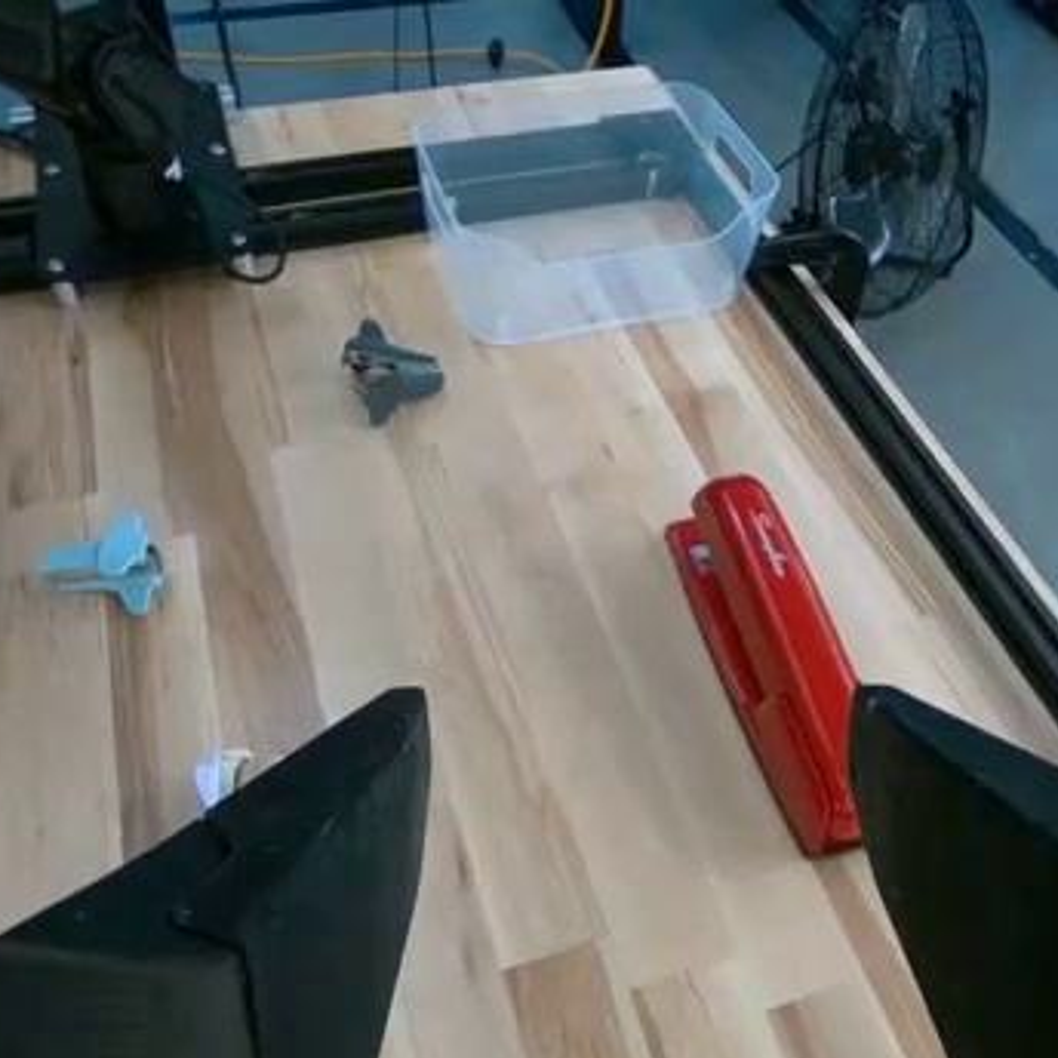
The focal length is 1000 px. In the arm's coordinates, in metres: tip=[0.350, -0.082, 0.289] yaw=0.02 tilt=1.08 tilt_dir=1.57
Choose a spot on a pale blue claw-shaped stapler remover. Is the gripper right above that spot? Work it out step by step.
Pale blue claw-shaped stapler remover: pixel (115, 564)
Going straight down, the gripper lands: below the picture
Error right in the picture ≈ -0.207 m
Error up in the picture ≈ 0.236 m
Picture right, in the arm's axes = (cos(yaw), sin(yaw)) = (cos(0.02), sin(0.02)) = (1.000, 0.020)
Picture up, in the arm's axes = (-sin(yaw), cos(yaw)) = (-0.020, 1.000)
Move = error right × picture right + error up × picture up = -0.207 × (1.000, 0.020) + 0.236 × (-0.020, 1.000) = (-0.212, 0.232) m
Target = tip + move = (0.350, -0.082) + (-0.212, 0.232) = (0.138, 0.150) m
Length of the move = √((-0.212)² + 0.232²) = 0.314 m
Lined up (within 0.02 m)? 0.314 ≥ 0.02, so no
